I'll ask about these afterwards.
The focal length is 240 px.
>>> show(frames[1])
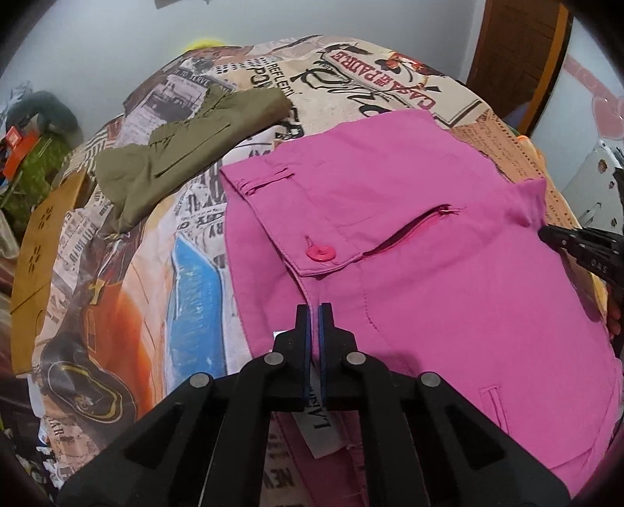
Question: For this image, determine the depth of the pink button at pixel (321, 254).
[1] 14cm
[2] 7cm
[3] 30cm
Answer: [1] 14cm

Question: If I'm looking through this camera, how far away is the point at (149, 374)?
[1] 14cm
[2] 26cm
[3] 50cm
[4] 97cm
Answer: [1] 14cm

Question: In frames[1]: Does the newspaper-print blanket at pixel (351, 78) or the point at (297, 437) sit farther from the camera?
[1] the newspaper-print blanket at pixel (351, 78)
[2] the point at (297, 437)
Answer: [1] the newspaper-print blanket at pixel (351, 78)

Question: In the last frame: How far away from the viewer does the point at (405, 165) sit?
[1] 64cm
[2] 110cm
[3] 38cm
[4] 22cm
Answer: [4] 22cm

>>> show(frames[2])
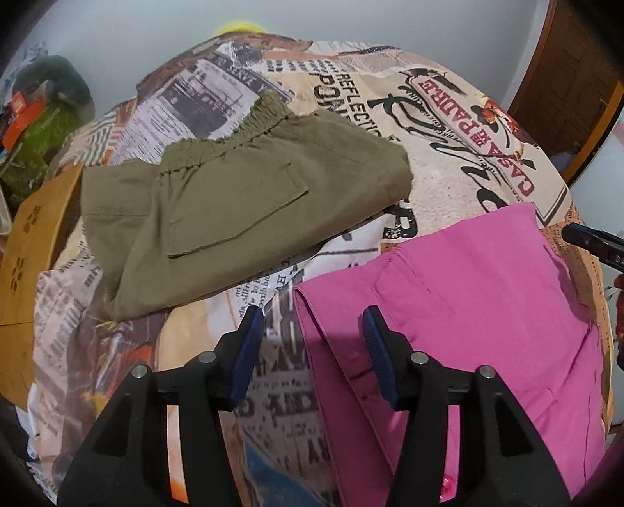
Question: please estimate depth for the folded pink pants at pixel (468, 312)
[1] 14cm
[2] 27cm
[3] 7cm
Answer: [1] 14cm

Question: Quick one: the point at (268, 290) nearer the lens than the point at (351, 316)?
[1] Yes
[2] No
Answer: [2] No

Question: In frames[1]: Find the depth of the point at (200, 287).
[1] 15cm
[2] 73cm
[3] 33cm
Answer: [1] 15cm

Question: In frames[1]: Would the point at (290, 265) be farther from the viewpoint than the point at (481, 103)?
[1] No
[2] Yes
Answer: [1] No

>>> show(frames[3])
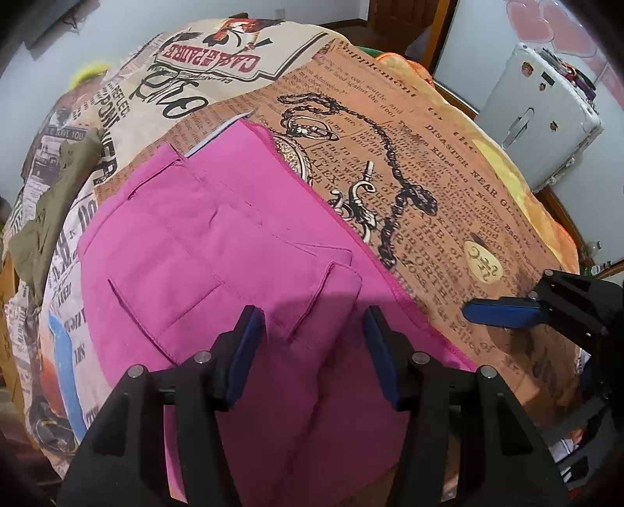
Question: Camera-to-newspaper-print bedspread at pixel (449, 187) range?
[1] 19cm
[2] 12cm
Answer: [1] 19cm

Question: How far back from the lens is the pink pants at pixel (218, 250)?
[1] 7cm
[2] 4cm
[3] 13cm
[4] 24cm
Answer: [3] 13cm

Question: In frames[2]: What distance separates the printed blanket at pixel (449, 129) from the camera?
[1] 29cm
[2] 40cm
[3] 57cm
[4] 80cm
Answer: [1] 29cm

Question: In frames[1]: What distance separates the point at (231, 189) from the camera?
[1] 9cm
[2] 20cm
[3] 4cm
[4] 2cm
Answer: [2] 20cm

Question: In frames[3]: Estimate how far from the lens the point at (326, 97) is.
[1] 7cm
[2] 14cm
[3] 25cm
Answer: [3] 25cm

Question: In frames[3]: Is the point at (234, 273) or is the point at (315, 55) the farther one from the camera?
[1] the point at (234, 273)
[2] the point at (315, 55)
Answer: [2] the point at (315, 55)

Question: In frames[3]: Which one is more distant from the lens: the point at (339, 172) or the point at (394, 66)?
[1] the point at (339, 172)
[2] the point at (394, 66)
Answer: [2] the point at (394, 66)

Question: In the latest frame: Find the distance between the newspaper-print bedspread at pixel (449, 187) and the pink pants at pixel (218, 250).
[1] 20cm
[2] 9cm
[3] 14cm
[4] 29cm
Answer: [1] 20cm

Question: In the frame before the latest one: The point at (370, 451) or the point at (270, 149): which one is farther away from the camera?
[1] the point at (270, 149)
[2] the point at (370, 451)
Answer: [1] the point at (270, 149)

